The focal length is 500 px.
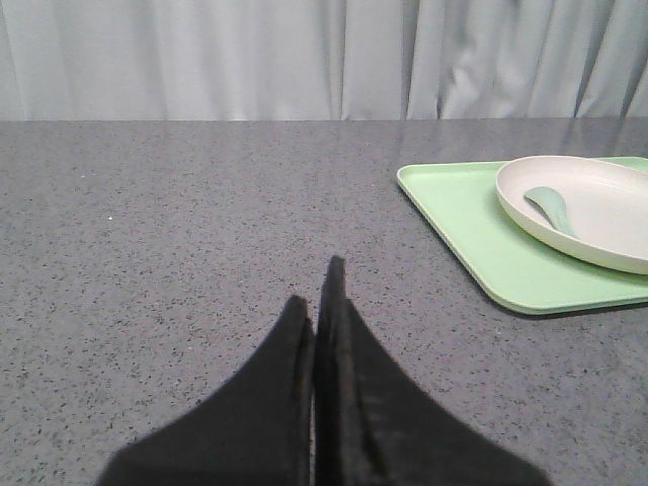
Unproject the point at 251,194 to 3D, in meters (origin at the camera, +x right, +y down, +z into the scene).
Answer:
(-0.079, -0.028, 0.538)

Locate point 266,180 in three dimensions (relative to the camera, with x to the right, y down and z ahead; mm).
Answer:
(-67, -46, 570)

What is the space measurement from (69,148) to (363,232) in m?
0.388

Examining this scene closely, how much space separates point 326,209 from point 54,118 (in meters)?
0.429

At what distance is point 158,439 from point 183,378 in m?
0.271

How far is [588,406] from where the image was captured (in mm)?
317

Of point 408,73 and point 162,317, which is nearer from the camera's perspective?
point 162,317

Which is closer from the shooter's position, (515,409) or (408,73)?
(515,409)

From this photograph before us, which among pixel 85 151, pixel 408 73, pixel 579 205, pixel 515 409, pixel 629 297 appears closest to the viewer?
pixel 515 409

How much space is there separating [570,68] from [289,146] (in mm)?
504

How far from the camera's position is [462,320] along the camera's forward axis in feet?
1.248

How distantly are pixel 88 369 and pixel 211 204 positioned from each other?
0.229 metres

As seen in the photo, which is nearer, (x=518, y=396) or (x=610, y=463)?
(x=610, y=463)

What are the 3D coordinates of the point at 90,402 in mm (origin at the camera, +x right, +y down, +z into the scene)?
(-138, 107, 296)

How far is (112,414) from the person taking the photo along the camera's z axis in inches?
11.39

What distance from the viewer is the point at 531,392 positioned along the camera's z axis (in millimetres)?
324

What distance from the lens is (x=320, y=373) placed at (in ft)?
0.343

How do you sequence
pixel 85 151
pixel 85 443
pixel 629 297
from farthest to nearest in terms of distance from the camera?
pixel 85 151, pixel 629 297, pixel 85 443

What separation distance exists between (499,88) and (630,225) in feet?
1.227

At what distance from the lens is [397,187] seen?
0.576m

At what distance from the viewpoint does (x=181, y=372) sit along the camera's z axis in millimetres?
319

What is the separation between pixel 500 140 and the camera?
743 mm

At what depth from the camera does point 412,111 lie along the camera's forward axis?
80.0 cm
